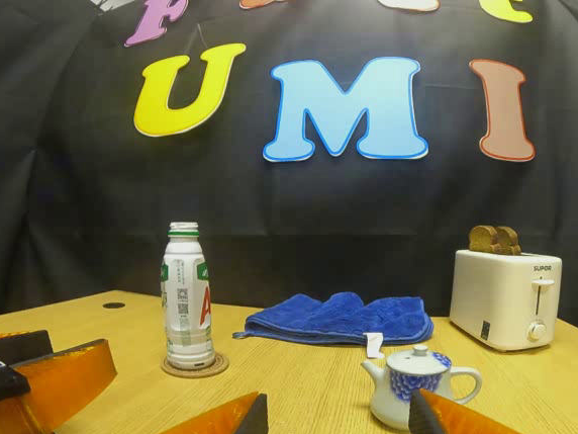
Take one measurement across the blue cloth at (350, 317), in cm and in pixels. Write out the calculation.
True size ≈ 32.2 cm
Opposite edges: (246, 319), (428, 317)
Apparent size = √((428 − 246)² + (319 − 317)²) = 182 px
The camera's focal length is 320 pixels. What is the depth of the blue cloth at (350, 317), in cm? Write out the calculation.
Distance = focal length × true size / apparent size = 320 × 32.2 / 182 = 56.6 cm
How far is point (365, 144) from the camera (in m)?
0.66
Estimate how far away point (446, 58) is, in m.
0.63
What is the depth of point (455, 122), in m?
0.64
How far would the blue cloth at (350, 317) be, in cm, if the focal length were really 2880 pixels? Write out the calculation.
Distance = focal length × true size / apparent size = 2880 × 32.2 / 182 = 509.5 cm
